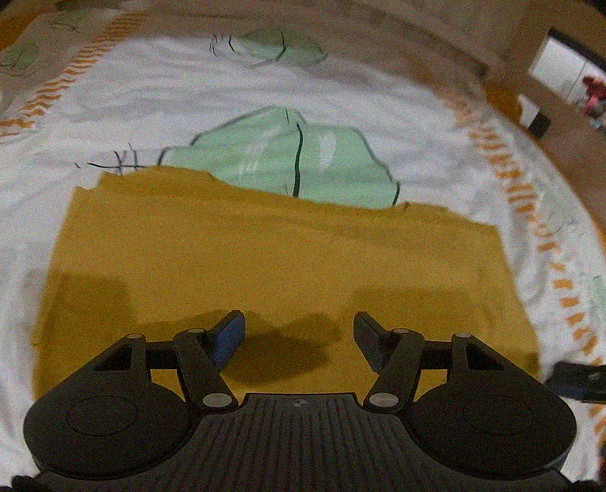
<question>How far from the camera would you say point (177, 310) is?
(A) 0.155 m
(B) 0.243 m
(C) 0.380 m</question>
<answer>A</answer>
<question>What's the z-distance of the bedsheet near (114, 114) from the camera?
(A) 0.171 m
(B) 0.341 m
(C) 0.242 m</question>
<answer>C</answer>
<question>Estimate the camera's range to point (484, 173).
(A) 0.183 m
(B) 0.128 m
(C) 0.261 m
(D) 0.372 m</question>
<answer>D</answer>
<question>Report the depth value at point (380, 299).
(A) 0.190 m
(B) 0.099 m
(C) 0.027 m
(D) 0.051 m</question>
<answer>A</answer>
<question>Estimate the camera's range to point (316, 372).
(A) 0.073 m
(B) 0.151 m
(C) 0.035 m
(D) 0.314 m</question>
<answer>B</answer>
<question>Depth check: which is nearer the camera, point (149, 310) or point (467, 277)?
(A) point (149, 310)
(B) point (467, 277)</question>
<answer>A</answer>
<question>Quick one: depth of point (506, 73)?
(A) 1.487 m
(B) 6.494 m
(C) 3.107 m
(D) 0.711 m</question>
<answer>D</answer>
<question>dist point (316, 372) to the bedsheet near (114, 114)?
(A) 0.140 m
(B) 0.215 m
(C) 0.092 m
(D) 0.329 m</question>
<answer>D</answer>
